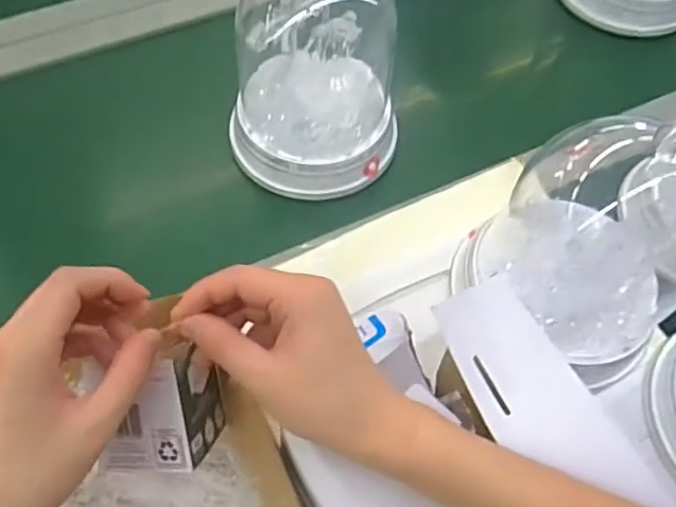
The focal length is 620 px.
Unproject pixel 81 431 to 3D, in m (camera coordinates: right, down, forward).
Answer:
(-0.126, 0.087, 0.299)

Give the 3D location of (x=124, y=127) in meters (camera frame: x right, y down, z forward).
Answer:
(-0.411, -0.242, 1.159)

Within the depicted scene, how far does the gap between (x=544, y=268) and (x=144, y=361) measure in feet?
0.958

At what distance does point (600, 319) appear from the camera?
1.472 ft

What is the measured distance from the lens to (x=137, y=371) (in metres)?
0.320

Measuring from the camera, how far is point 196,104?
110.2cm

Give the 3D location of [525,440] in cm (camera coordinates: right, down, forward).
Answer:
(11.1, 11.2, 37.8)

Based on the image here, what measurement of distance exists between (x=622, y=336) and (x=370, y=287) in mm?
183

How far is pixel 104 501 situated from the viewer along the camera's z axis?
38.4 cm

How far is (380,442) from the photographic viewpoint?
0.313 meters

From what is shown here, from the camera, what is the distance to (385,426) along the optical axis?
0.313m

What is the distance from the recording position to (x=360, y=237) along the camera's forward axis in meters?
0.519

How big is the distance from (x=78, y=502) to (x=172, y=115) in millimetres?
863

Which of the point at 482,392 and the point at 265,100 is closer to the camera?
the point at 482,392

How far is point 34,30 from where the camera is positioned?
2.089 ft

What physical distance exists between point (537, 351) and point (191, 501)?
243 mm

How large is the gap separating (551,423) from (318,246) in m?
0.220

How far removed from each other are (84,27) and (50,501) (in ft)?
1.730

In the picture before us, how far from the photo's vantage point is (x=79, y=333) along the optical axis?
34.0cm
